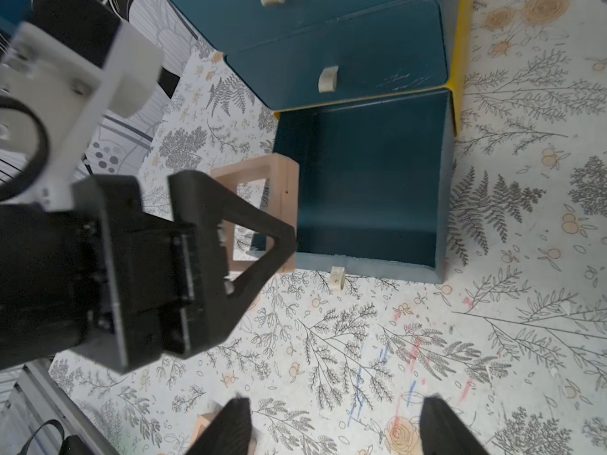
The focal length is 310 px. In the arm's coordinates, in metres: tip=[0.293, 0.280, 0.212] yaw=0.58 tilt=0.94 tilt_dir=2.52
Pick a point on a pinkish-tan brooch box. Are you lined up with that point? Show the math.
Pinkish-tan brooch box: pixel (276, 175)
Spot straight below the gripper: (437, 390)
Gap right in the picture ≈ -0.061 m
Gap up in the picture ≈ 0.120 m
Picture right, in the arm's axes = (cos(yaw), sin(yaw)) = (cos(0.58), sin(0.58)) = (0.836, 0.548)
Picture up, in the arm's axes = (-sin(yaw), cos(yaw)) = (-0.548, 0.836)
Move = gap right × picture right + gap up × picture up = -0.061 × (0.836, 0.548) + 0.120 × (-0.548, 0.836) = (-0.117, 0.067) m
Target = tip + move = (0.293, 0.280) + (-0.117, 0.067) = (0.176, 0.347) m
Length of the move = √((-0.117)² + 0.067²) = 0.135 m
Lined up (within 0.02 m)? 0.135 ≥ 0.02, so no
